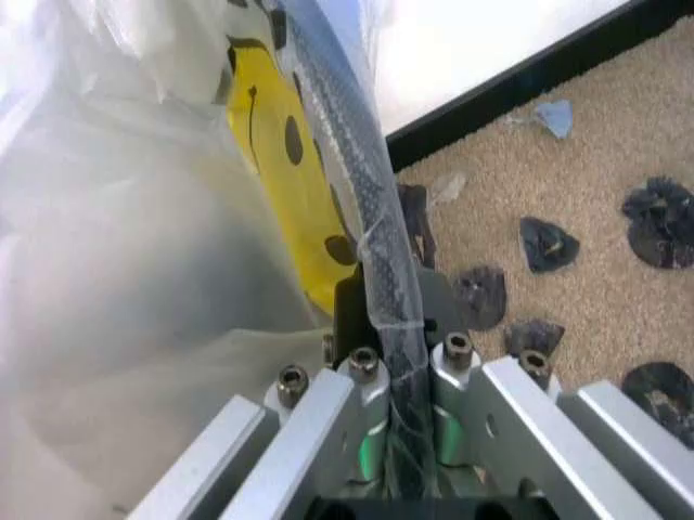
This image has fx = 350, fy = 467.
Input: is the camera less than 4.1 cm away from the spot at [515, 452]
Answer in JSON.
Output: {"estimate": false}
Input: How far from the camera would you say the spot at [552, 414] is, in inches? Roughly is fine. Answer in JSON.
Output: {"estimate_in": 3}
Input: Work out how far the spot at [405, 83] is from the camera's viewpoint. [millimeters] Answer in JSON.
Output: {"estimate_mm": 439}
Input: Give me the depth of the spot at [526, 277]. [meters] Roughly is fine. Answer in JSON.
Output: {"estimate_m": 0.39}
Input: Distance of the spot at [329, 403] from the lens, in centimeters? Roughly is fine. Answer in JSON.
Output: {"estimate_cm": 7}
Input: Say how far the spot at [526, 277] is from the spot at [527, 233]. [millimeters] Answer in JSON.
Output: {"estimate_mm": 42}
